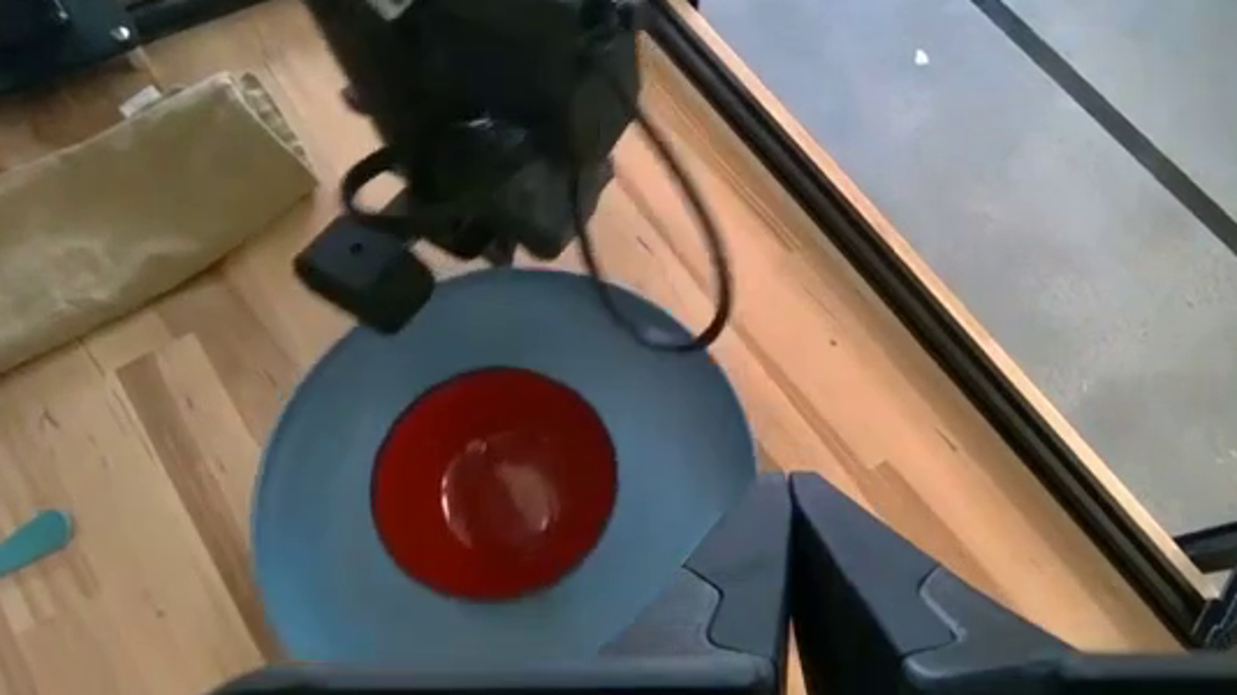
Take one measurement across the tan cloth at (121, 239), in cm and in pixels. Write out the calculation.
Real span ≈ 10.6 cm
Edges: (78, 146), (148, 297)
Apparent span = √((148 - 78)² + (297 - 146)²) = 166 px
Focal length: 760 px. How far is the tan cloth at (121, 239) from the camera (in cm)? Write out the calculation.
Depth = focal length · real span / apparent span = 760 · 10.6 / 166 = 48.5 cm
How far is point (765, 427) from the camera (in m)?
0.470
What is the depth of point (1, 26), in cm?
46.7
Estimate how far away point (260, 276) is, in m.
0.473
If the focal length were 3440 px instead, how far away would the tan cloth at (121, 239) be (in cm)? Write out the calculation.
Depth = focal length · real span / apparent span = 3440 · 10.6 / 166 = 219.7 cm
